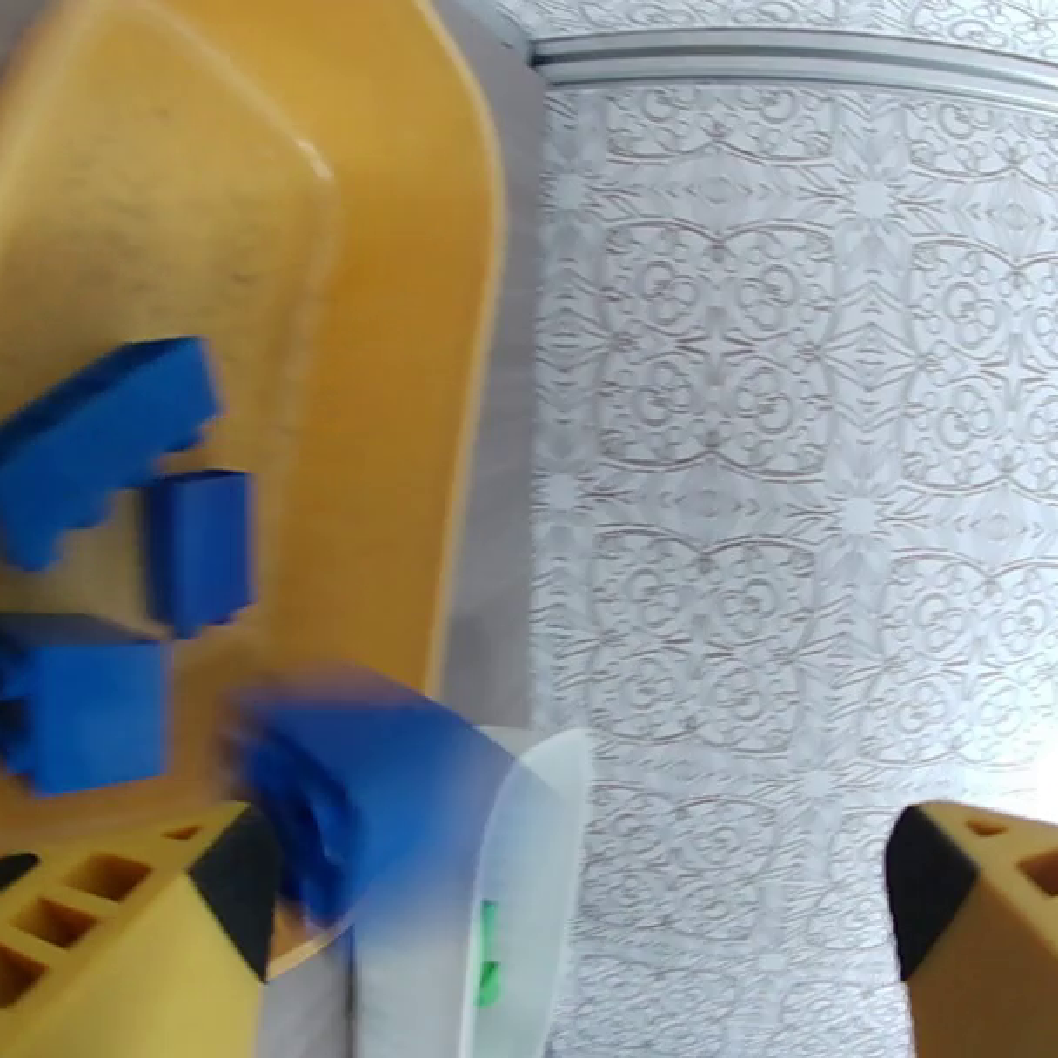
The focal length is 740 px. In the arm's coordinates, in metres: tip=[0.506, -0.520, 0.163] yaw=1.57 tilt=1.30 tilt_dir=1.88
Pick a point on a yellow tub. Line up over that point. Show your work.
Yellow tub: at (467, 263)
Going straight down, the gripper lands at: (80, 729)
Error right in the picture ≈ 0.131 m
Error up in the picture ≈ 0.102 m
Picture right, in the arm's axes = (cos(yaw), sin(yaw)) = (cos(1.57), sin(1.57)) = (0.001, 1.000)
Picture up, in the arm's axes = (-sin(yaw), cos(yaw)) = (-1.000, 0.001)
Move = error right × picture right + error up × picture up = 0.131 × (0.001, 1.000) + 0.102 × (-1.000, 0.001) = (-0.102, 0.131) m
Goal = tip + move = (0.506, -0.520) + (-0.102, 0.131) = (0.404, -0.389) m
Length of the move = √((-0.102)² + 0.131²) = 0.166 m
Lined up to begin with (within 0.02 m)? 0.166 ≥ 0.02, so no
